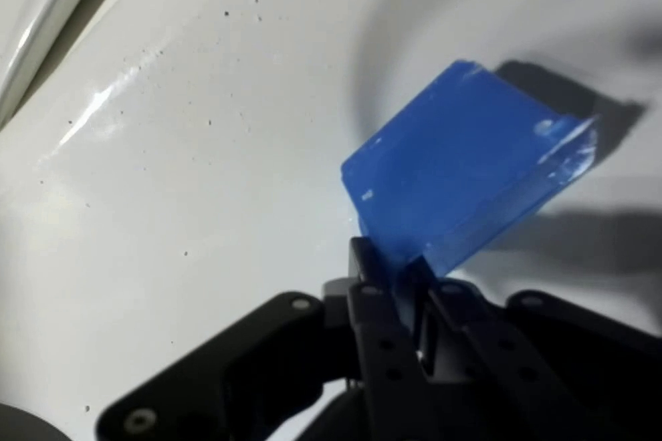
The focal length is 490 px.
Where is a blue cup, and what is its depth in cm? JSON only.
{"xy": [455, 161], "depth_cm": 15.3}
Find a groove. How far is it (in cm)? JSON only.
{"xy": [60, 43], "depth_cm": 22.5}
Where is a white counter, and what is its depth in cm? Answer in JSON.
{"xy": [186, 187], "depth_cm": 21.9}
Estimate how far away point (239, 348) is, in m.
0.103
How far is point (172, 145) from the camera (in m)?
0.215
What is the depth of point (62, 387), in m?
0.263
